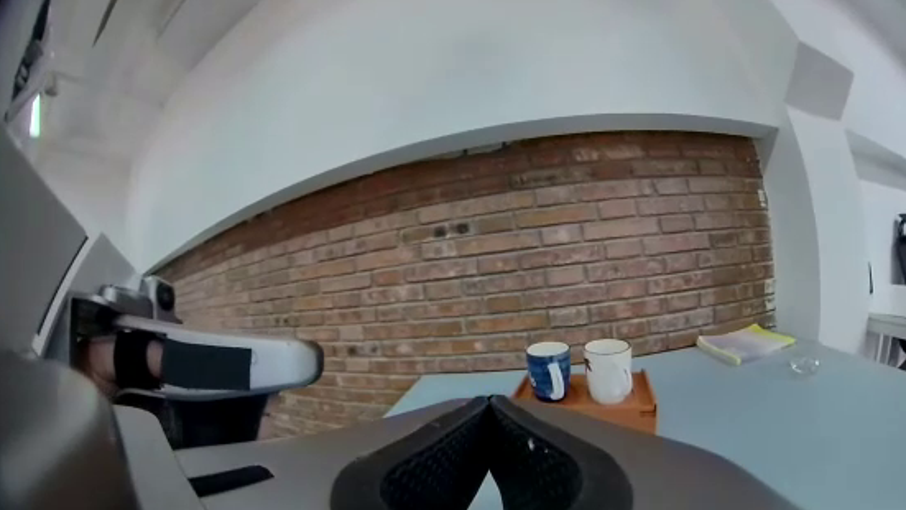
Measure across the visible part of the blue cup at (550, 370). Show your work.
Physical size ≈ 6.7 cm
Opposite edges: (528, 370), (569, 370)
Apparent size = 569 - 528 = 41 px
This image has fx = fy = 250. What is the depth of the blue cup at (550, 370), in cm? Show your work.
Depth = focal length · physical size / apparent size = 250 · 6.7 / 41 = 40.9 cm
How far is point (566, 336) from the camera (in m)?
0.676
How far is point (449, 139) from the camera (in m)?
0.590
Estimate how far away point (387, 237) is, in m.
0.754
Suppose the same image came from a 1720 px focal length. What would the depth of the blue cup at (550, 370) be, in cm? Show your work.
Depth = focal length · physical size / apparent size = 1720 · 6.7 / 41 = 281.1 cm
